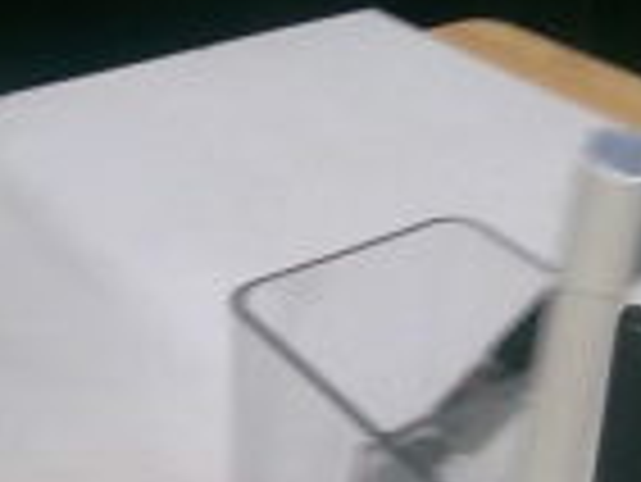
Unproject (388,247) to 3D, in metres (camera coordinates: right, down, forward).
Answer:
(0.013, 0.002, 0.211)

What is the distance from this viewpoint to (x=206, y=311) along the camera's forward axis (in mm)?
357

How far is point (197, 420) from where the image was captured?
1.009ft

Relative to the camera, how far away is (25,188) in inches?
16.66

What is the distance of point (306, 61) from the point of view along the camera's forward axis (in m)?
0.572

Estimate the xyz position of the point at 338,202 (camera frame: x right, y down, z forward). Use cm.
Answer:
(0.6, -1.6, 43.5)

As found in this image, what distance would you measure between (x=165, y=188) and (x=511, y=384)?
0.264 metres

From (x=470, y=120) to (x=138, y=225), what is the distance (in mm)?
194

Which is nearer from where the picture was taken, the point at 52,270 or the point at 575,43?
the point at 52,270

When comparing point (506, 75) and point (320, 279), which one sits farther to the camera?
point (506, 75)

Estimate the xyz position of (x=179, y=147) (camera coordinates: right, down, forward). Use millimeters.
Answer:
(-67, -44, 466)

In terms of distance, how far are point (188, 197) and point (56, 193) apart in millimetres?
57

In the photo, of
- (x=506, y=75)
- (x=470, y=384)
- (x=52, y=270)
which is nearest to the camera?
(x=470, y=384)

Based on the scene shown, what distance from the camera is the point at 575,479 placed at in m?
0.184

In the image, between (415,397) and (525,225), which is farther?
(525,225)

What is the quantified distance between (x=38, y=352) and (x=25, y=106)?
20.2cm

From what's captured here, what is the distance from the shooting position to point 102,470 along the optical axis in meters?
0.284

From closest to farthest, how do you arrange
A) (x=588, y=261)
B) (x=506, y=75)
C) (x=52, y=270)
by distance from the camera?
(x=588, y=261)
(x=52, y=270)
(x=506, y=75)

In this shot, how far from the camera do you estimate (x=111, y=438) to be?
11.68 inches

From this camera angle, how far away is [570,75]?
627 mm

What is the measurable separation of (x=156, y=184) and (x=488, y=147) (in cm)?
16.2

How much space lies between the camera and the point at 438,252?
0.220 metres

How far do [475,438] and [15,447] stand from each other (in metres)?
0.152
